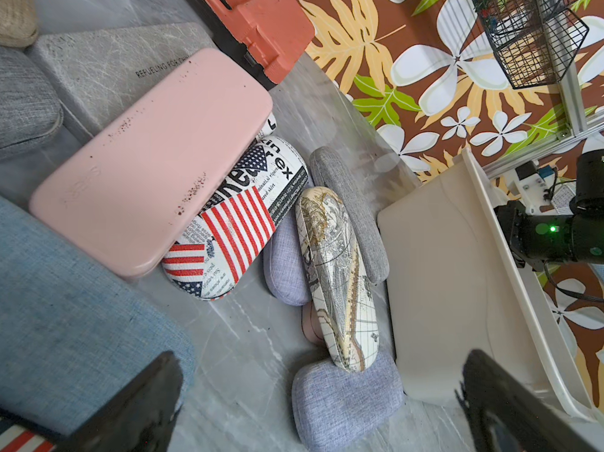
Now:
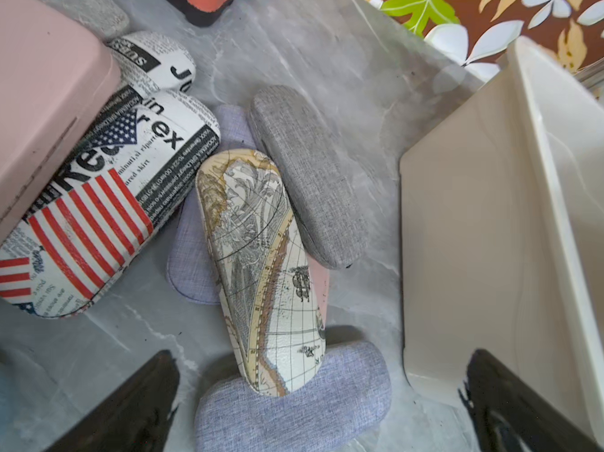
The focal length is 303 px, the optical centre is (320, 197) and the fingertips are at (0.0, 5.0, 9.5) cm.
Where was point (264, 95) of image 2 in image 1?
[326, 152]
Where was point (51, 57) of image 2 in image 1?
[247, 102]
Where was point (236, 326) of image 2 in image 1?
[334, 314]
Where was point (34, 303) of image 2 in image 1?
[203, 282]
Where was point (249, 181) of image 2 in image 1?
[336, 209]
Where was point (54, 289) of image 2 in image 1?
[219, 273]
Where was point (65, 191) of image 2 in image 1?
[226, 197]
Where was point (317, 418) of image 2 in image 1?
[370, 398]
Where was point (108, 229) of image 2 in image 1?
[253, 231]
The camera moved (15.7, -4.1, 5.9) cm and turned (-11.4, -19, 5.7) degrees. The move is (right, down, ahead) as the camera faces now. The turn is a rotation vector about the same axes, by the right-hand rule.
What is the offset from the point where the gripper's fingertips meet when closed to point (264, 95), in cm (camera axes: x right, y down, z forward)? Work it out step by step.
Same point in image 1: (326, 152)
Lens distortion: small
With the camera's turn undone = (326, 152) rotated by (11.4, 19, -5.7) degrees = (426, 76)
Shift in x = 426 - 264 = 162 px
Pixels from centre = 426 - 320 = 106 px
Depth = (focal length * move right - pixels from centre * move ahead) / shift = (303 * 15.7 - 106 * 5.9) / 162 = (4757.1 - 625.4) / 162 = 4131.7 / 162 = 25.5 cm
Right of the camera ≈ -4.7 cm
Down from the camera ≈ -8.1 cm
Offset = (right, down, depth) - fingertips = (-4.7, -8.1, 25.5) - (0.0, 5.0, 9.5) = (-4.7, -13.1, 16.0) cm
Would the fingertips close on that exact spot? no
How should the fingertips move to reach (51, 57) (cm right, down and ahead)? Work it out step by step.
Same point in image 1: (247, 102)
Lens distortion: small
With the camera's turn undone = (247, 102) rotated by (11.4, 19, -5.7) degrees = (335, 38)
Shift in x = 335 - 51 = 284 px
Pixels from centre = 335 - 320 = 15 px
Depth = (focal length * move right - pixels from centre * move ahead) / shift = (303 * 15.7 - 15 * 5.9) / 284 = (4757.1 - 88.5) / 284 = 4668.6 / 284 = 16.4 cm
Right of the camera ≈ -14.6 cm
Down from the camera ≈ -7.1 cm
Offset = (right, down, depth) - fingertips = (-14.6, -7.1, 16.4) - (0.0, 5.0, 9.5) = (-14.6, -12.1, 6.9) cm
Would the fingertips close on that exact spot? no
